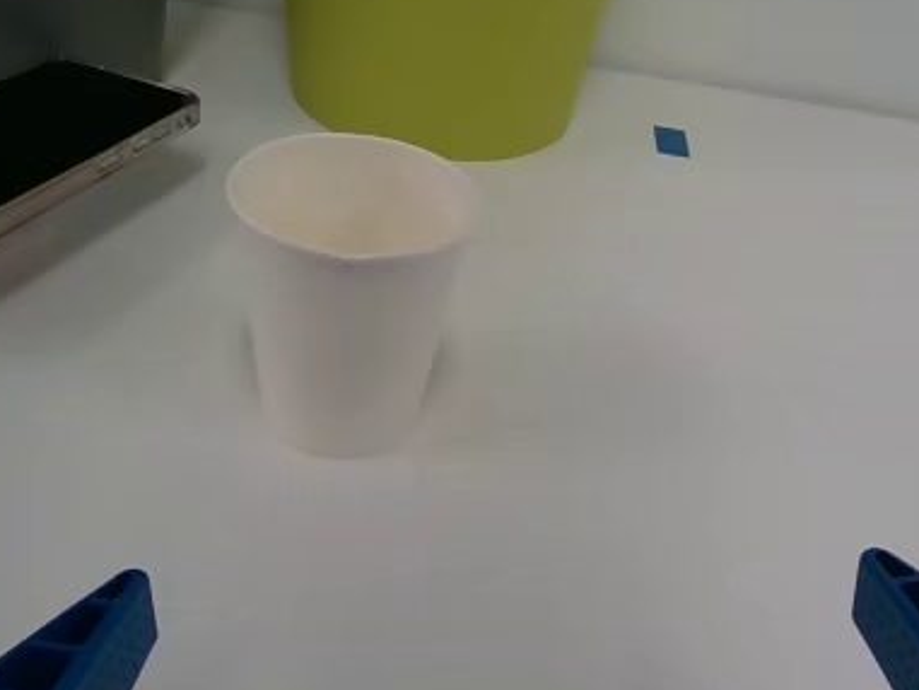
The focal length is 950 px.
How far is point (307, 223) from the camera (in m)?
0.302
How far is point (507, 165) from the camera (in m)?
0.486
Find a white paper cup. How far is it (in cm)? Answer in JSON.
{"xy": [350, 276], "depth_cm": 24.7}
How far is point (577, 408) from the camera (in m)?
0.337
